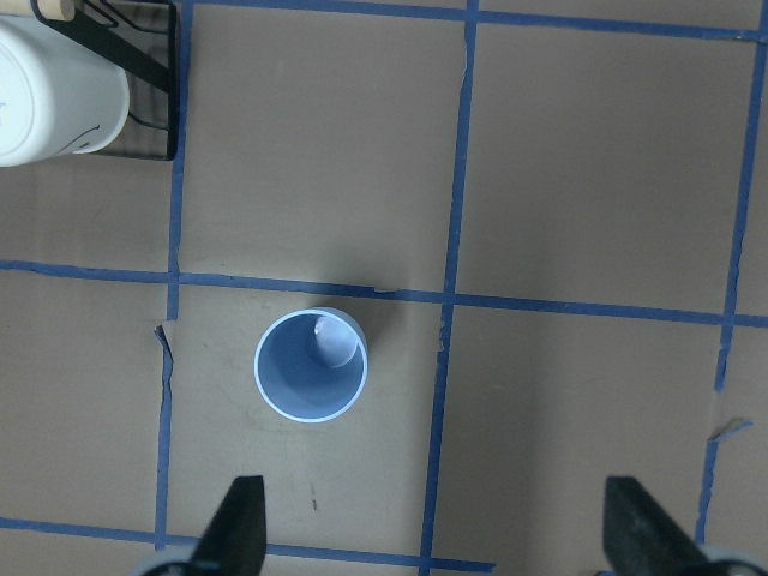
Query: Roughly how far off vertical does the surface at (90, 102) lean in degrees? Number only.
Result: 1
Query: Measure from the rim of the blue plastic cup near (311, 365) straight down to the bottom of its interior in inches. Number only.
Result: 4.0
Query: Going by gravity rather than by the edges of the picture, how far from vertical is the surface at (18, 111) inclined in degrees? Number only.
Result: 72
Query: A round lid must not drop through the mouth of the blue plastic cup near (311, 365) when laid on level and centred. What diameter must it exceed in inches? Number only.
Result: 2.8
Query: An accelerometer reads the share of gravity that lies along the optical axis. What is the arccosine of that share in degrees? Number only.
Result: 4
